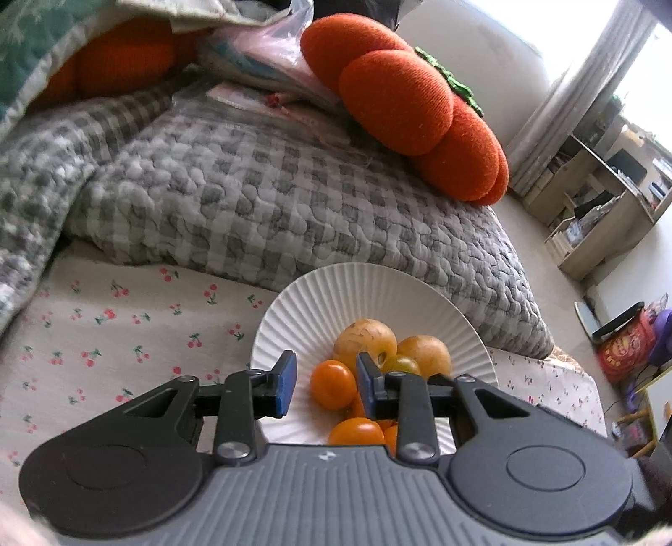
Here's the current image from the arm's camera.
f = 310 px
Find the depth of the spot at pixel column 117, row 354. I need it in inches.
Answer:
about 7.5 inches
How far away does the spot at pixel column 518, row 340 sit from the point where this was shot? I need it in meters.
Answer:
about 0.336 meters
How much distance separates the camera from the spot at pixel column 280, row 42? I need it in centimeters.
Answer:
about 36.6 centimeters
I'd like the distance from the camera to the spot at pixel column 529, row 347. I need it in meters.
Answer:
about 0.347 meters
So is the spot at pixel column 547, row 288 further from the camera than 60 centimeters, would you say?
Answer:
yes
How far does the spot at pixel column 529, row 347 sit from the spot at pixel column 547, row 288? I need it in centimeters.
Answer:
about 130.1 centimeters
